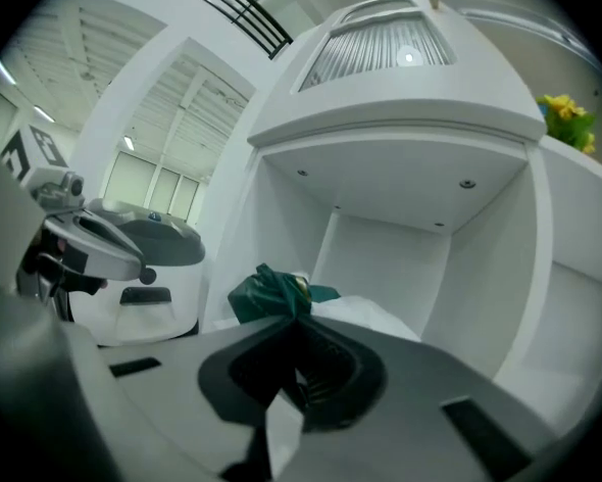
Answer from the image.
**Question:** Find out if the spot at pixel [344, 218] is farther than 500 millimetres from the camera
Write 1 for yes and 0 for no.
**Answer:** 0

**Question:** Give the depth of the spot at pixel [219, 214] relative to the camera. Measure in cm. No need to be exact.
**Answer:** 78 centimetres

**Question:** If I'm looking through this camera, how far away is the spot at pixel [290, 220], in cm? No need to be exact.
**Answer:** 25 centimetres

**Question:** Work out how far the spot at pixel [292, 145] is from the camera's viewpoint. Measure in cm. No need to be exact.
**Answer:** 15 centimetres

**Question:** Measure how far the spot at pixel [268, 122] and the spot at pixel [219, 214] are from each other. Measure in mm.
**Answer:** 746 millimetres

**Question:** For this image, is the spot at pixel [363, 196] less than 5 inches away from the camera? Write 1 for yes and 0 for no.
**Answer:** 0

